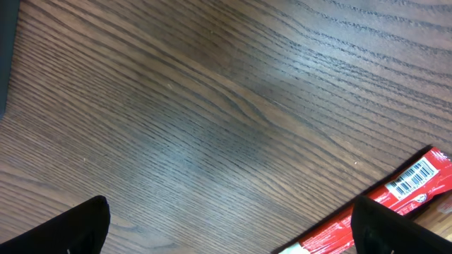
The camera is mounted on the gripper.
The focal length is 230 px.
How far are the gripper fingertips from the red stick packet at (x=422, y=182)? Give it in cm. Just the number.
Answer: 15.8
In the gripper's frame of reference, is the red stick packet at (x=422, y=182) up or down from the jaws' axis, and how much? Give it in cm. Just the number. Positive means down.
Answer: 3.5
